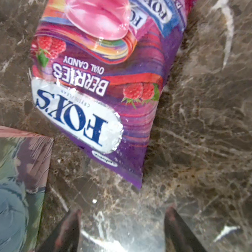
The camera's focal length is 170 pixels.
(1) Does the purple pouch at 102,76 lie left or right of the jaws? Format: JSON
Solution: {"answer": "left"}
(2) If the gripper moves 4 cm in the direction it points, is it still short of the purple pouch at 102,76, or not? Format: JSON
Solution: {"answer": true}
